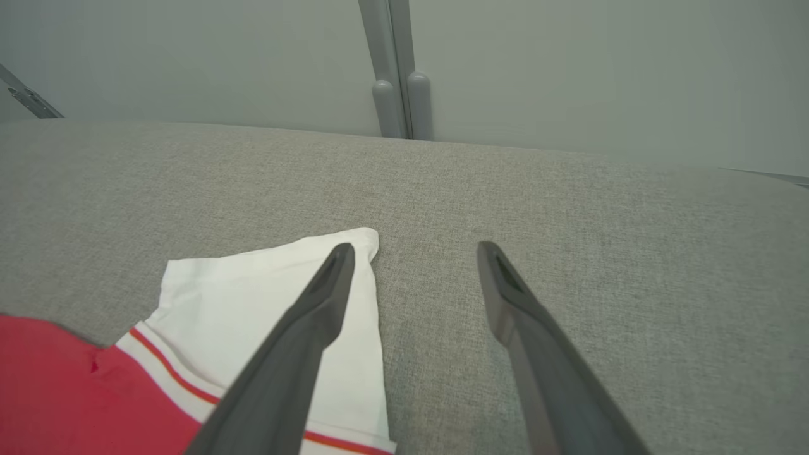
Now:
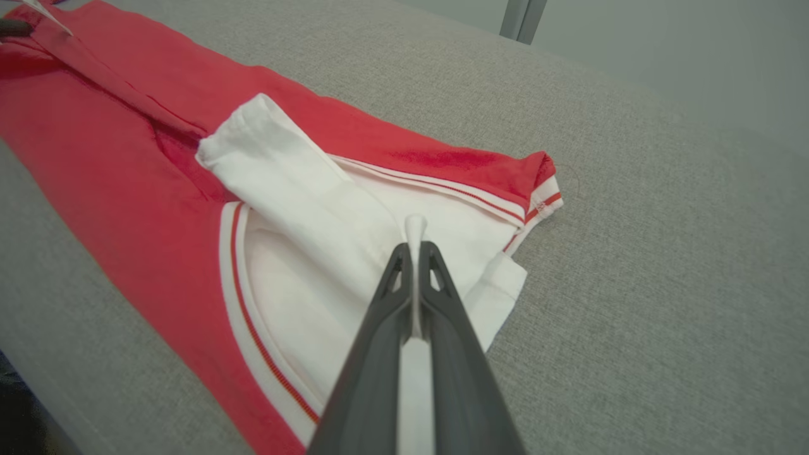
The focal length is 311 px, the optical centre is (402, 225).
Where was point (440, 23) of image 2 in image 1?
[244, 186]
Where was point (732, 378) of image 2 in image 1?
out of view
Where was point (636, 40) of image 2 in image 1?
[529, 34]
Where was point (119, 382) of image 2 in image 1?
out of view
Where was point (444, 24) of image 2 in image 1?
[249, 188]
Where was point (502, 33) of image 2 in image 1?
[376, 71]
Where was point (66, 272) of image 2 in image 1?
out of view
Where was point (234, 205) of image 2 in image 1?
moved
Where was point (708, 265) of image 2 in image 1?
out of view
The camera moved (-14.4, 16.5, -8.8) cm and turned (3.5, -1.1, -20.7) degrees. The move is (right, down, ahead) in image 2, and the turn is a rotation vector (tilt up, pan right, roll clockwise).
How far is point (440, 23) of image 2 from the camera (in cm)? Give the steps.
Match in image 1: (244, 186)
Lens distortion: small
Without the rotation = (244, 186) rotated by (-3.5, 1.1, 20.7) degrees = (273, 154)
Parallax in x = 273 - 440 = -167 px
Pixels from centre = 273 - 402 = -129 px
Depth = (focal length × move right - pixels from centre × move ahead) / parallax = (311 × (-14.4) - (-129) × (-8.8)) / (-167) = (-4478.4 - 1135.2) / (-167) = -5613.6 / (-167) = 33.6 cm
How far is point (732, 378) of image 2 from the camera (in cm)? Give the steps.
Match in image 1: out of view, so can't triangulate
Estimated depth ≈ 13.3 cm
